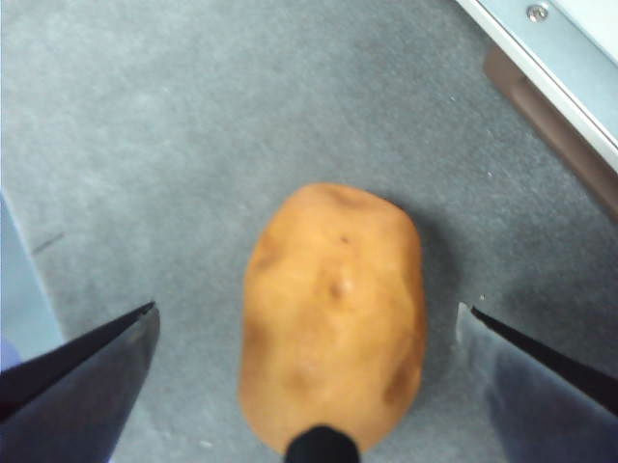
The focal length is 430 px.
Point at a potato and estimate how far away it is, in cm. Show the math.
Location: (335, 330)
Opposite edges: (328, 424), (342, 185)
Size in the image = √((342 - 328)² + (424 - 185)²) = 239 px
Real size ≈ 7.6 cm
Depth = focal length · real size / size in the image = 430 · 7.6 / 239 = 13.7 cm
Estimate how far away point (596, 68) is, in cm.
13.1
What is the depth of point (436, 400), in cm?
16.7
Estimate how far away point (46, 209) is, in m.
0.224
